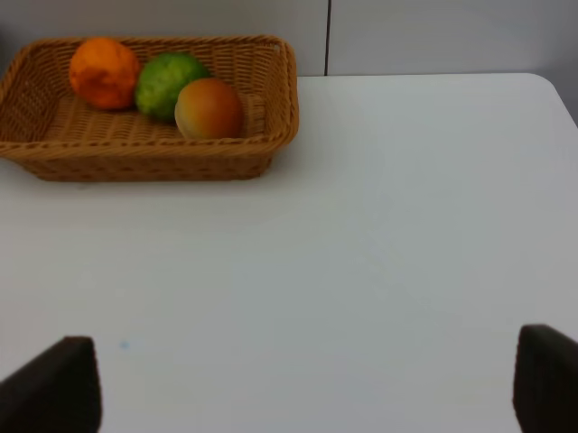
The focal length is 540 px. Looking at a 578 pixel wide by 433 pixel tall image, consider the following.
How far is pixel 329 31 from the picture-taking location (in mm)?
642

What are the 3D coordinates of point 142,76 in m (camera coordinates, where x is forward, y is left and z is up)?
(0.565, 0.150, 0.149)

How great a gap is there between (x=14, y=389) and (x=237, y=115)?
473 mm

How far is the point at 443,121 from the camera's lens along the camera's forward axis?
0.623 metres

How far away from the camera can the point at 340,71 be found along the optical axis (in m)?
0.683

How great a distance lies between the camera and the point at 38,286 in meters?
0.465

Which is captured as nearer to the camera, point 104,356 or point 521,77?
point 104,356

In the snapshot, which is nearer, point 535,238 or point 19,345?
point 19,345

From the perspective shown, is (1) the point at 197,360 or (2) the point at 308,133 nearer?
(1) the point at 197,360

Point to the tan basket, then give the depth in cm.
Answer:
[145,154], 48.9 cm

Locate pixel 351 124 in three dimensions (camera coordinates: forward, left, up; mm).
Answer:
(620, -73, 110)

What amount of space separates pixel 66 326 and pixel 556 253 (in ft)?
1.385

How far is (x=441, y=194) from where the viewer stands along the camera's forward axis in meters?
0.542

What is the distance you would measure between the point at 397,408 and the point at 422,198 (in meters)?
0.219

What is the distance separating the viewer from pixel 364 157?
0.581 metres

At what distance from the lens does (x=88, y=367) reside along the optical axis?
0.115 m

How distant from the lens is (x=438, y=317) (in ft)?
1.454
